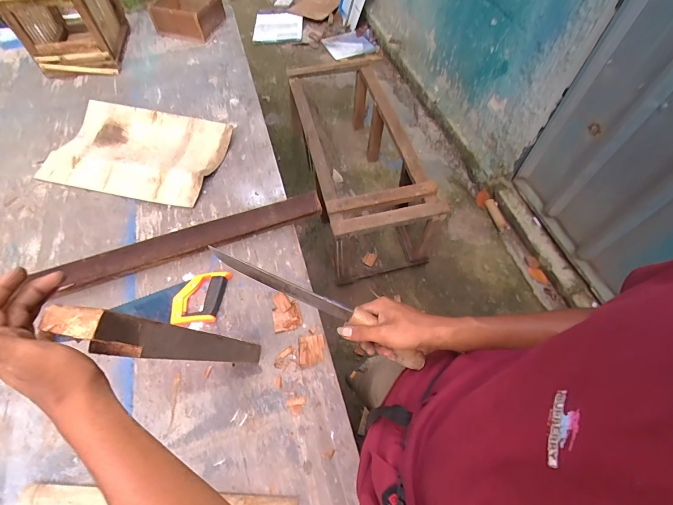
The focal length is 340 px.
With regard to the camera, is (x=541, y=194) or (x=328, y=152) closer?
(x=541, y=194)

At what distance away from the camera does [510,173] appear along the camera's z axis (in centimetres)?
180.6

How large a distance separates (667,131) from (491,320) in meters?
1.246

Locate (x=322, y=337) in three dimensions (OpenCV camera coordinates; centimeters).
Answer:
(-3.1, 18.5, 73.2)

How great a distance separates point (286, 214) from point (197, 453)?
0.548 m

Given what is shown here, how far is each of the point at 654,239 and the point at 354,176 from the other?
1.366m

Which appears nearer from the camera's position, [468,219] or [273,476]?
[273,476]

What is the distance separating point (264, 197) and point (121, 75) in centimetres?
82.6

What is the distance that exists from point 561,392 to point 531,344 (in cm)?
22.0

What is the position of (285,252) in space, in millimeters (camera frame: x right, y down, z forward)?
(-130, 1, 857)

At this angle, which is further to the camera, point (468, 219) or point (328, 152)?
point (328, 152)

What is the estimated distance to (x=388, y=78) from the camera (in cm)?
234.1

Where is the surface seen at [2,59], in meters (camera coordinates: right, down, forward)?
(-1.279, -0.741, 1.285)

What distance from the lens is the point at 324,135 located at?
2.066 m

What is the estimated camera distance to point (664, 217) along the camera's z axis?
1143mm

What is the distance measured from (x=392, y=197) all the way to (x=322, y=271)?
0.553 meters

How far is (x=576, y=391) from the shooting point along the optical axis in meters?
0.217

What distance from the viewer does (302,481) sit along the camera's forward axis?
1.990 ft

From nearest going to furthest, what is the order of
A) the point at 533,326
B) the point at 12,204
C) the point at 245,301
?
the point at 533,326
the point at 245,301
the point at 12,204

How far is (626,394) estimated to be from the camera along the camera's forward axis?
0.188 m

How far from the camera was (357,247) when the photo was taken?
1.704 meters

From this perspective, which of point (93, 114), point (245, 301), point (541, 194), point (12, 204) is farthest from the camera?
point (541, 194)

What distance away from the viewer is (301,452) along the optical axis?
633 mm
